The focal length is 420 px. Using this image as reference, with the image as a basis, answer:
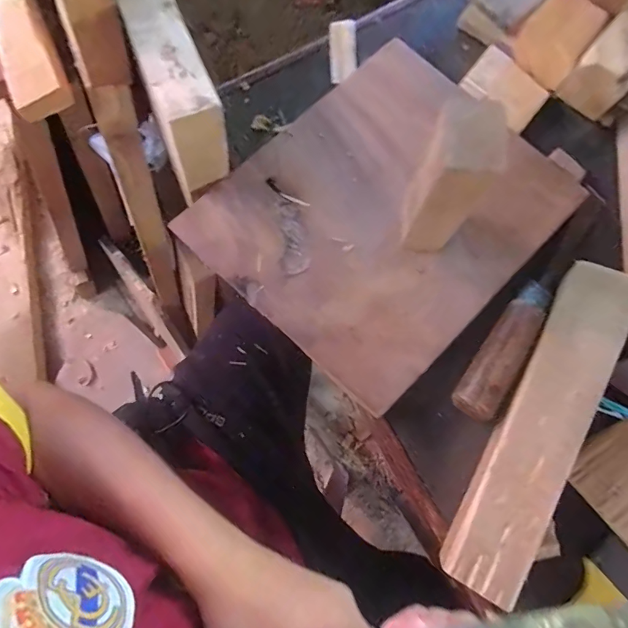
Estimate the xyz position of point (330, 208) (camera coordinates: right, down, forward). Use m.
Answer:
(0.014, -0.089, 0.353)

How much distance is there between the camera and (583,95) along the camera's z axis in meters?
0.355

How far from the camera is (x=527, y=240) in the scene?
0.337m

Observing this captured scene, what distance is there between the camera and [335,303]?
339mm

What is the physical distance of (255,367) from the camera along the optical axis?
20.84 inches

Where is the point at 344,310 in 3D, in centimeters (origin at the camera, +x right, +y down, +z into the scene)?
(2.5, -0.3, 33.7)

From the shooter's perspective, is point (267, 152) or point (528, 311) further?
point (267, 152)

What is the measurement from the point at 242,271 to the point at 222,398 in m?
0.228

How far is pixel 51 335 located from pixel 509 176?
1124mm

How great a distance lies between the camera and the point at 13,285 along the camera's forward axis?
1061mm

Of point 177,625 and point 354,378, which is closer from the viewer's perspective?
point 177,625

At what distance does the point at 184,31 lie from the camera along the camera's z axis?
11.50 inches

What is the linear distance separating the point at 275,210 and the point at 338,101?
112 mm

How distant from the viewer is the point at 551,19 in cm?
35.2

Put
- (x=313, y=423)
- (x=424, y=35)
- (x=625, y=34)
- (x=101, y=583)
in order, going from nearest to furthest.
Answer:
(x=101, y=583) < (x=625, y=34) < (x=424, y=35) < (x=313, y=423)

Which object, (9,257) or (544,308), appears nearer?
(544,308)

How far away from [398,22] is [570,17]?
146 mm

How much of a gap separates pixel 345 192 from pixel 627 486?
312 mm

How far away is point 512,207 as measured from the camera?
0.339 m

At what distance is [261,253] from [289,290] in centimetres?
3.8

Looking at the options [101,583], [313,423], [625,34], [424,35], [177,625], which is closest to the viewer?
[101,583]

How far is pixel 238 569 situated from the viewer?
25.4 cm

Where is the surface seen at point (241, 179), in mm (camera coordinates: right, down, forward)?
(-61, -114, 358)
